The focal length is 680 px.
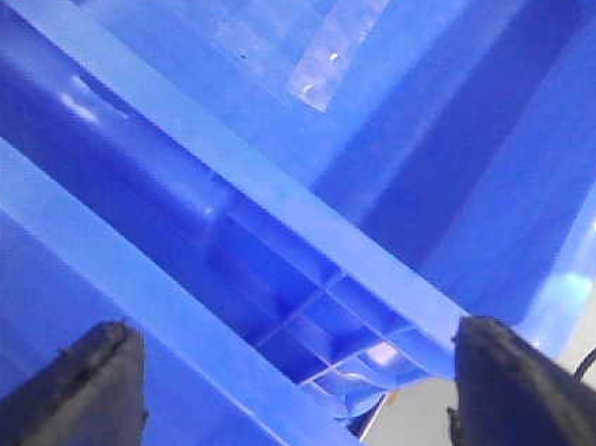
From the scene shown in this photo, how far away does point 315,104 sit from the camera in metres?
0.42

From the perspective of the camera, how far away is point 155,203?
224 millimetres

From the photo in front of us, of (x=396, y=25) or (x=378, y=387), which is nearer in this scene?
(x=378, y=387)

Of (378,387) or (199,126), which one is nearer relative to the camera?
(199,126)

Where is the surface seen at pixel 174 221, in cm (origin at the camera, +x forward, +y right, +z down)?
(22.7, -4.1, 0.0)

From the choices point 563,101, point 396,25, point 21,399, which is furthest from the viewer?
point 396,25

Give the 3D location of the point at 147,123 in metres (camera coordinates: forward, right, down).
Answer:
(0.208, -0.046, -0.030)

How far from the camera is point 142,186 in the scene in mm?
222

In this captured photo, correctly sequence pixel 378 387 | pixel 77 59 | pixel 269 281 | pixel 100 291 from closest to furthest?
pixel 100 291
pixel 77 59
pixel 269 281
pixel 378 387

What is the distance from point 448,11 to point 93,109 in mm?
350

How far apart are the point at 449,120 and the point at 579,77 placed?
0.09 m

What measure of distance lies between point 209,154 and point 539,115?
0.933 feet

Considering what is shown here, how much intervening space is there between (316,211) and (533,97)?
32.7 centimetres

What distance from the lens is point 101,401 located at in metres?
0.09

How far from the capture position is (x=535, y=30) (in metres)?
0.51

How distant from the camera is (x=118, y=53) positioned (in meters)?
0.21

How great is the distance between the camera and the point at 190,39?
1.373 feet

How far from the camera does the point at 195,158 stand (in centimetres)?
21.4

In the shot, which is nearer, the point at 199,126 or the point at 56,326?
the point at 199,126

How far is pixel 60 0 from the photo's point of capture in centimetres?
20.8

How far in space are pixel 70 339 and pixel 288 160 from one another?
19.8cm

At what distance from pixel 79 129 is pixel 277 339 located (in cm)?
12.1

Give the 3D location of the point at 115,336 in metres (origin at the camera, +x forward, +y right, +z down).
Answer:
(0.106, -0.028, 0.017)
